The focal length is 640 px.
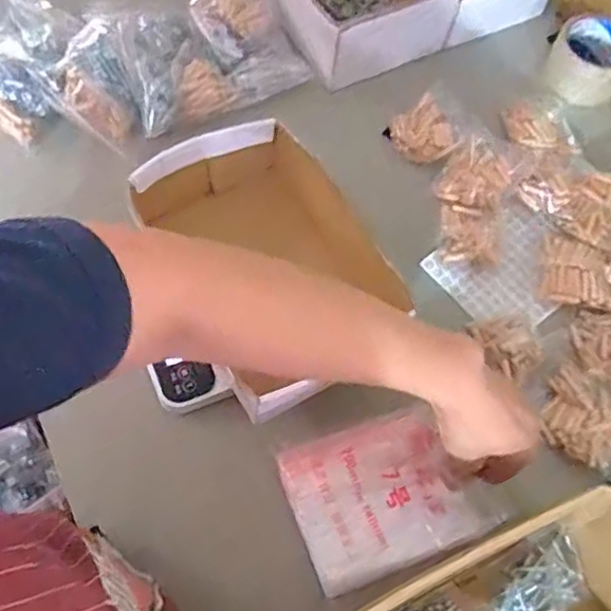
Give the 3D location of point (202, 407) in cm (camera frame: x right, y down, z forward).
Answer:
(-9.4, 9.3, 58.1)

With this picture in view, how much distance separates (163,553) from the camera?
542mm

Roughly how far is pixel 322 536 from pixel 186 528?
0.119m

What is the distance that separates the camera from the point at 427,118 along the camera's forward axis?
2.371 feet

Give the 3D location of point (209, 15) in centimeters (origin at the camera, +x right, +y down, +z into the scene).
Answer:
(-10.8, -32.6, 74.3)

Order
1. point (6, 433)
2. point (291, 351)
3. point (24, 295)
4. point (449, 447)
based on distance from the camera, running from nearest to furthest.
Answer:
point (24, 295) < point (291, 351) < point (449, 447) < point (6, 433)

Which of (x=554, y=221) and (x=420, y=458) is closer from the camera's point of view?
(x=420, y=458)

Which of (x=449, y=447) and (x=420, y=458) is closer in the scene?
(x=449, y=447)

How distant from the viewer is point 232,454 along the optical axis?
22.57 inches

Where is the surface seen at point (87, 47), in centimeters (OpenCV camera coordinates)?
(-23.2, -27.4, 69.8)

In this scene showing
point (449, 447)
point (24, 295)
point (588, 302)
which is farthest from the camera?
point (588, 302)

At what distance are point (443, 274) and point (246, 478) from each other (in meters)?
0.287

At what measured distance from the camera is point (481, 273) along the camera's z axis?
67.9 centimetres

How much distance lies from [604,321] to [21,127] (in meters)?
0.632

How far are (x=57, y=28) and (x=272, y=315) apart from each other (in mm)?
579

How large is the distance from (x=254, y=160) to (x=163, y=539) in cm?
36.3

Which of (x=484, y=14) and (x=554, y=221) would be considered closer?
(x=554, y=221)

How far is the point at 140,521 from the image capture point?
54.9 centimetres

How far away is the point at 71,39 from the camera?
72.4 centimetres

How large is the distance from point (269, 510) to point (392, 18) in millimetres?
533

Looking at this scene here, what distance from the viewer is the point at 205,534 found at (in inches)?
21.65

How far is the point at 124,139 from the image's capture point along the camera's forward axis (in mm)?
698

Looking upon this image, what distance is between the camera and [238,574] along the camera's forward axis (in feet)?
1.755
